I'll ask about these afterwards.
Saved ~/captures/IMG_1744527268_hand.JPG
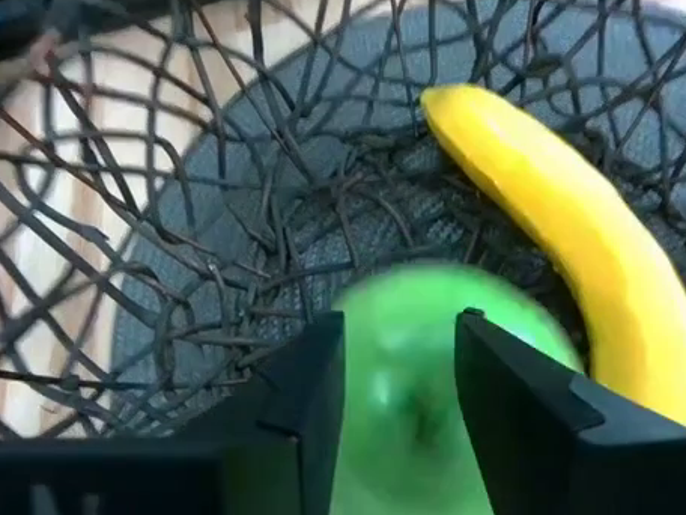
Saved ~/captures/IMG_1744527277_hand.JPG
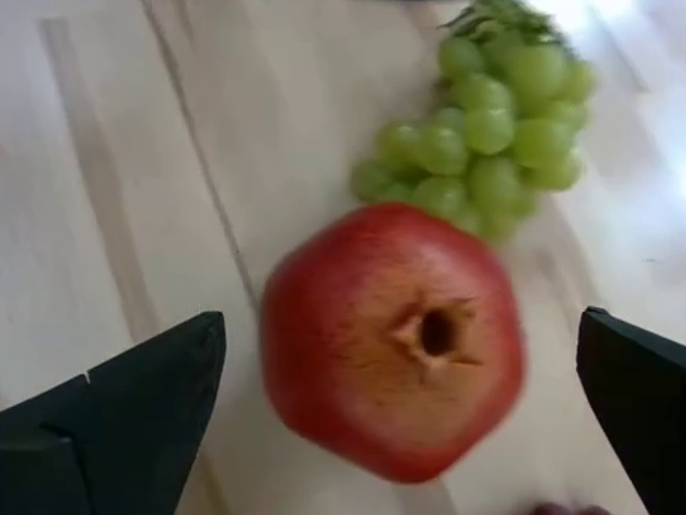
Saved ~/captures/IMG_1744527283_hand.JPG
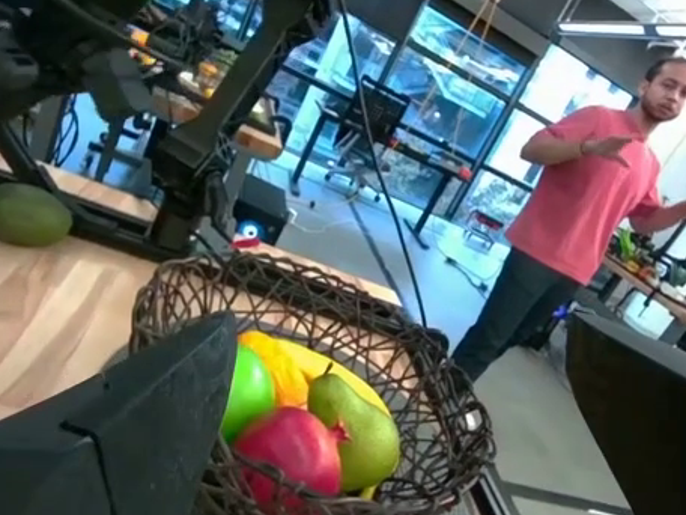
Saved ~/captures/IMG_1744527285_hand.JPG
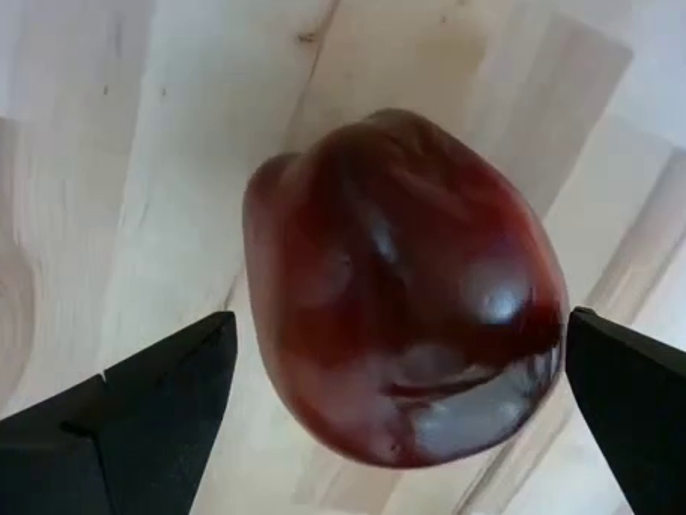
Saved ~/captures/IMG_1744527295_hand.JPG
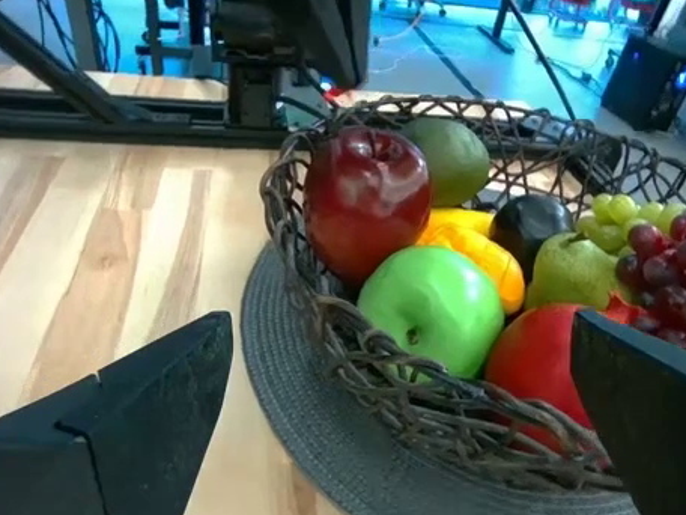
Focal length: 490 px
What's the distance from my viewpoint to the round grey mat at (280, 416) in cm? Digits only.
27.4
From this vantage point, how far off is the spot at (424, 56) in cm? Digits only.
344.3
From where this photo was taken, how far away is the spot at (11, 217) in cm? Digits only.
38.8
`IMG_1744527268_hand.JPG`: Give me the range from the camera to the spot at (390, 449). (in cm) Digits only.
10.9
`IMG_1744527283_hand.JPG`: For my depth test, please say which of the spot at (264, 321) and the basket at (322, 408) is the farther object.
spot at (264, 321)
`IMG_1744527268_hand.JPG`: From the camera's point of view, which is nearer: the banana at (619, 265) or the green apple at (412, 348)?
green apple
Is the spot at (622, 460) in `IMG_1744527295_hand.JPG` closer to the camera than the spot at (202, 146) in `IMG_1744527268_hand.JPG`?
yes
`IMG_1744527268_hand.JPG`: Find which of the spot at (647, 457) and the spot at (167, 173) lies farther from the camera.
spot at (167, 173)
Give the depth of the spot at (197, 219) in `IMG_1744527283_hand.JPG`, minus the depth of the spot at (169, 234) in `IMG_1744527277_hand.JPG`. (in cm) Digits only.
44.7
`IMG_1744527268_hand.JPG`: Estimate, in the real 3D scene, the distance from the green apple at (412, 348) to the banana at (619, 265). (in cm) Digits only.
8.3
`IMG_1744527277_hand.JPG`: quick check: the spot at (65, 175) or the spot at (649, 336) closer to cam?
spot at (649, 336)
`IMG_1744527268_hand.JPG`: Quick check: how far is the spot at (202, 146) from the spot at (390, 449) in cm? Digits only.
19.8
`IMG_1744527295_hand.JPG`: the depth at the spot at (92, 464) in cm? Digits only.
6.3
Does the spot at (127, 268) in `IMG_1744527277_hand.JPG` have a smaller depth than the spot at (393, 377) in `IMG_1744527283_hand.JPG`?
yes
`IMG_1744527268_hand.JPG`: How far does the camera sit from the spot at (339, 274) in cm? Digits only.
21.9
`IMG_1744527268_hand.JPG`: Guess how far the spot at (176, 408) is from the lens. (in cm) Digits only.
20.8
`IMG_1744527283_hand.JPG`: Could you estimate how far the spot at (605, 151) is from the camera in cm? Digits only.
159.0
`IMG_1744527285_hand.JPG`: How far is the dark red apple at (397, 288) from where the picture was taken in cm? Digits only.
9.2
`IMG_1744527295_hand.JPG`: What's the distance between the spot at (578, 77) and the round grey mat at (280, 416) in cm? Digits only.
384.4
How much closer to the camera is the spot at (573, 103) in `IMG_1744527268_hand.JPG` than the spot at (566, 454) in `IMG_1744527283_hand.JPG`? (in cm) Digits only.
207.4
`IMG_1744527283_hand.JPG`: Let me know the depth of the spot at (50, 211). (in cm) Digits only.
53.8
